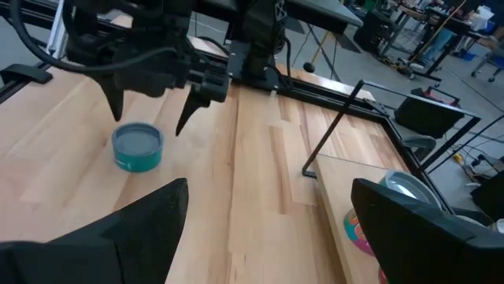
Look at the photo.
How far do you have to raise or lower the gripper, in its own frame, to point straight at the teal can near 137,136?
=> down by 5.8 centimetres
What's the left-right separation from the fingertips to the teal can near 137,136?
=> left by 16.5 centimetres
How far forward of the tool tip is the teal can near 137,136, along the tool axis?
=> roughly 23.1 centimetres
